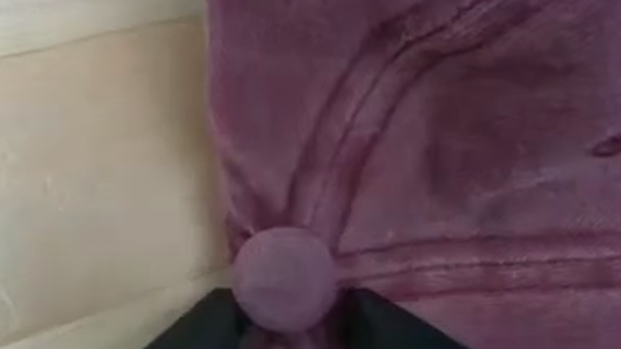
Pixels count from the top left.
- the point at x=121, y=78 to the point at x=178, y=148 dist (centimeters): 1.7
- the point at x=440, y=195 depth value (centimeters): 11.0
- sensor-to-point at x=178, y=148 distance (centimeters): 11.6
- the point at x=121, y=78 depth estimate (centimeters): 11.4
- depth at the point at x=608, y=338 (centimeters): 11.3
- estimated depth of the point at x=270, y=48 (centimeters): 10.2
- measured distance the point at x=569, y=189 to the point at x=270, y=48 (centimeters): 5.6
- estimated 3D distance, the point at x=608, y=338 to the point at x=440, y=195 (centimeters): 3.8
